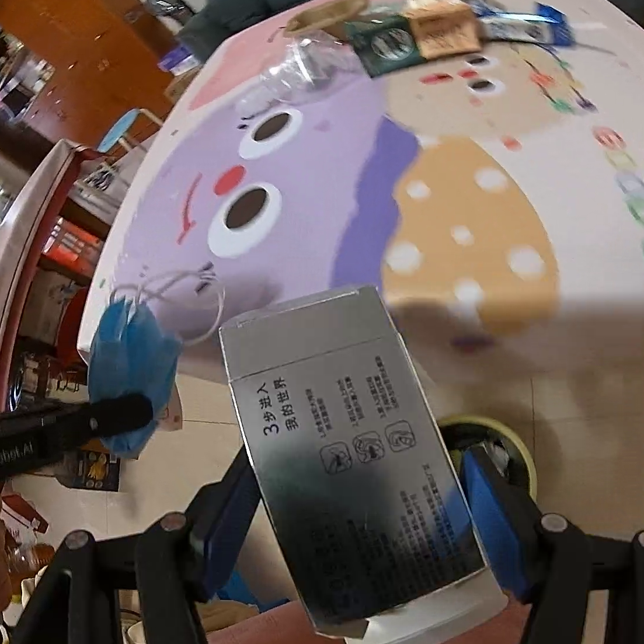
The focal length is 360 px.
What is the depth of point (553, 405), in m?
0.716
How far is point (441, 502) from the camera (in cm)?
10.4
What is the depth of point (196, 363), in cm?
32.0
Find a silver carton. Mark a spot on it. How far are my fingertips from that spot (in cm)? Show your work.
Where the fingertips would meet: at (366, 454), depth ≈ 12.9 cm
Silver carton: at (356, 445), depth ≈ 10.9 cm
Ahead = object depth - fingertip depth = 10.9 - 12.9 = -2.0 cm
Right of the fingertips ≈ -0.3 cm
Down from the fingertips ≈ -0.9 cm
Distance = sqrt(ahead^2 + right^2 + down^2) = sqrt((-2.0)^2 + (-0.3)^2 + (-0.9)^2) = 2.2 cm
